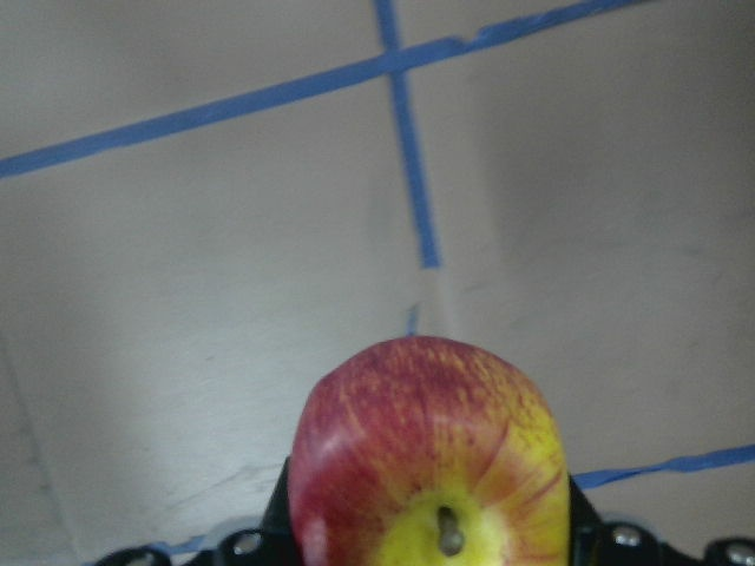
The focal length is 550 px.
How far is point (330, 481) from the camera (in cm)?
11.4
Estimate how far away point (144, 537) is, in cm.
33.3
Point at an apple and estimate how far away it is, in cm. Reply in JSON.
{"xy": [428, 462], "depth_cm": 11.2}
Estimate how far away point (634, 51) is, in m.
0.261
